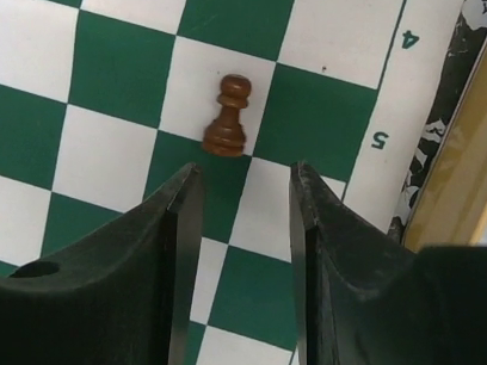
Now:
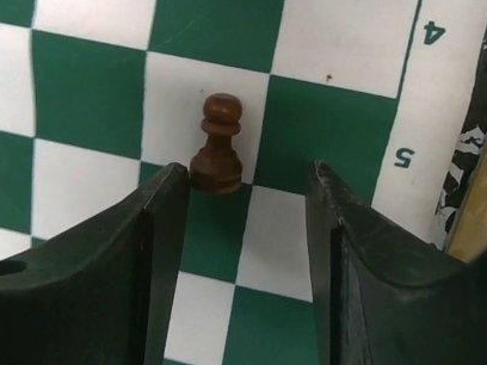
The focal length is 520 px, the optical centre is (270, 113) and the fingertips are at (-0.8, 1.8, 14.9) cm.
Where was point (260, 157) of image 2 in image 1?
[261, 133]
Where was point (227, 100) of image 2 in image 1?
[240, 79]
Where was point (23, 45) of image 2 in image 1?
[70, 23]
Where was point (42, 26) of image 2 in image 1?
[89, 8]
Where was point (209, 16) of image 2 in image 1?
[231, 11]
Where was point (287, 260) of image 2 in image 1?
[272, 214]
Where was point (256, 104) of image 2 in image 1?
[262, 85]
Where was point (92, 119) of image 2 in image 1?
[120, 91]
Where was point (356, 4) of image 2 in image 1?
[350, 11]
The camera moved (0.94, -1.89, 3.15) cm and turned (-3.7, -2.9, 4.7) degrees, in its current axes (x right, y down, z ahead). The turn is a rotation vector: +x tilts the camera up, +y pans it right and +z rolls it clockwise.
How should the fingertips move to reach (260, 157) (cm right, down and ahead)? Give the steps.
Match in image 1: (261, 133)
Lens distortion: small
Corrected for the turn = (261, 133) rotated by (3.7, 2.9, -4.7) degrees = (288, 99)
Disparity in y = 99 − 157 = -58 px
Pixels from centre = 99 − 113 = -14 px
Depth = (focal length × move down − pixels from centre × move ahead) / disparity = (520 × (-1.89) − (-14) × 3.15) / (-58) = (-982.8 − (-44.1)) / (-58) = -938.7 / (-58) = 16.2 cm
Right of the camera = (x − centre x) × depth / focal length = (260 − 270) × 16.2 / 520 = -0.3 cm
Down from the camera = (y − centre y) × depth / focal length = (157 − 113) × 16.2 / 520 = 1.4 cm
From the fingertips = (right, down, depth) − fingertips = (-0.3, 1.4, 16.2) − (-0.8, 1.8, 14.9) = (0.5, -0.4, 1.3) cm
Between the fingers? maybe
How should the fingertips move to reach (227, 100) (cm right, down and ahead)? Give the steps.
Match in image 1: (240, 79)
Lens distortion: small
Corrected for the turn = (240, 79) rotated by (3.7, 2.9, -4.7) degrees = (262, 47)
Disparity in y = 47 − 100 = -53 px
Pixels from centre = 47 − 113 = -66 px
Depth = (focal length × move down − pixels from centre × move ahead) / disparity = (520 × (-1.89) − (-66) × 3.15) / (-53) = (-982.8 − (-207.9)) / (-53) = -774.9 / (-53) = 14.6 cm
Right of the camera = (x − centre x) × depth / focal length = (227 − 270) × 14.6 / 520 = -1.2 cm
Down from the camera = (y − centre y) × depth / focal length = (100 − 113) × 14.6 / 520 = -0.4 cm
From the fingertips = (right, down, depth) − fingertips = (-1.2, -0.4, 14.6) − (-0.8, 1.8, 14.9) = (-0.4, -2.2, -0.3) cm
Between the fingers? maybe
